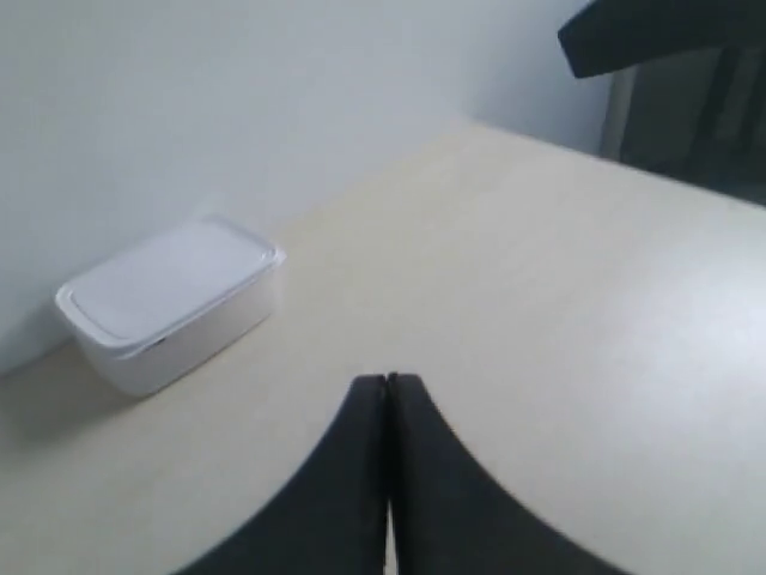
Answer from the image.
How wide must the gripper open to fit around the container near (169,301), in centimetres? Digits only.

18.8

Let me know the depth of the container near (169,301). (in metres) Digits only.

0.521

